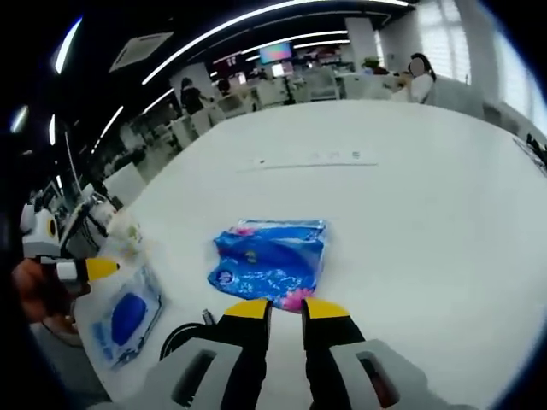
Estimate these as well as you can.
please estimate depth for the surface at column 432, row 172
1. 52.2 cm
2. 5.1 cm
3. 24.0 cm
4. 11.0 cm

3

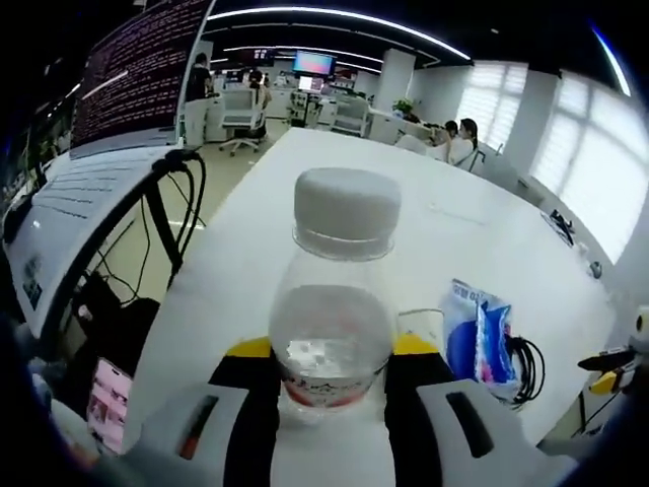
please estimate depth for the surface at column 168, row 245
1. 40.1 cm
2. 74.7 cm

1

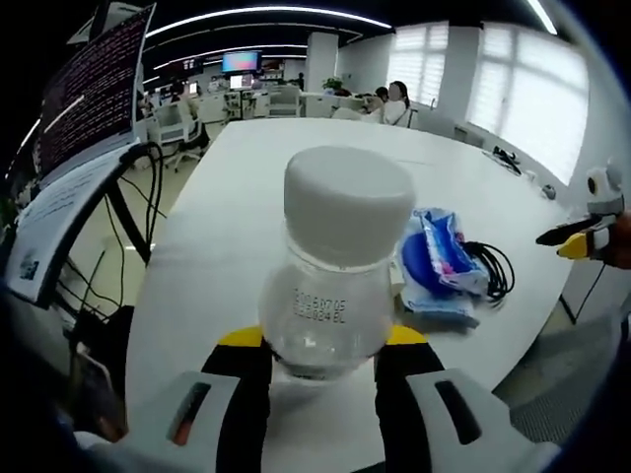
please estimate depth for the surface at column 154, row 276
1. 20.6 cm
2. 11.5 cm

1

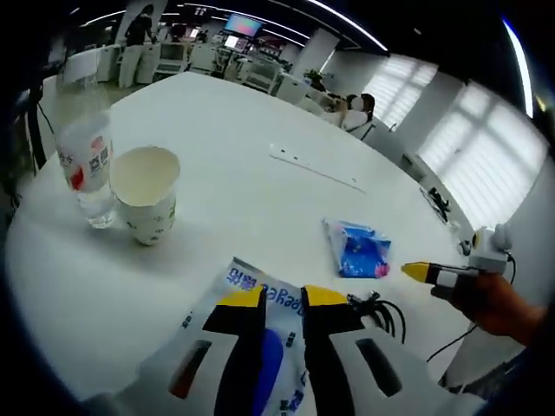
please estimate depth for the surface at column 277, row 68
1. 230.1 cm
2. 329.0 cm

1

